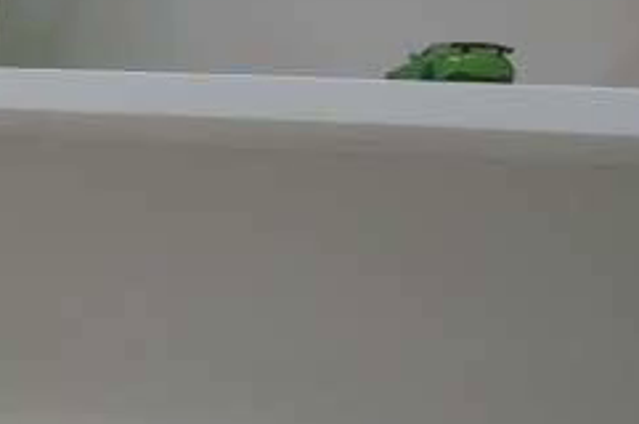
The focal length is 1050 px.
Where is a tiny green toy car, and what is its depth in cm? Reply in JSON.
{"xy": [452, 62], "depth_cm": 44.3}
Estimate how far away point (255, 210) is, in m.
0.669
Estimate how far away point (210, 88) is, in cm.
42.8
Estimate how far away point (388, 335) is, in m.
0.655
